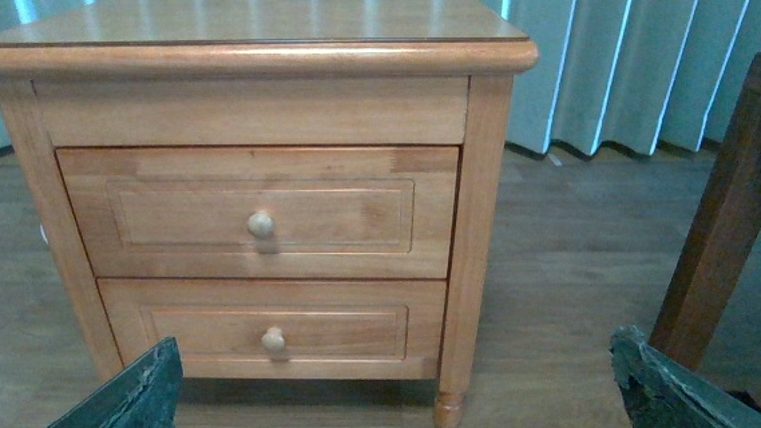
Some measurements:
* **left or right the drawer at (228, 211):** left
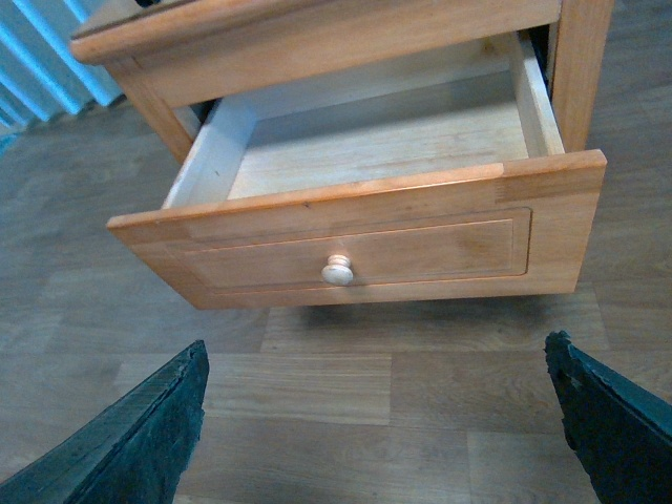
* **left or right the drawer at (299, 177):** left
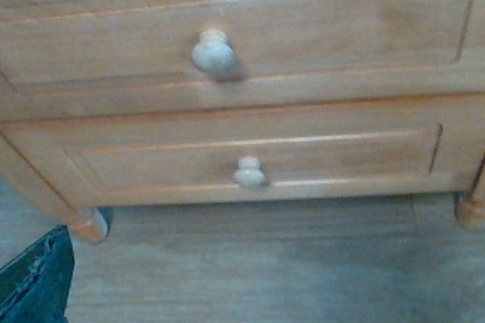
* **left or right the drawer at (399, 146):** right
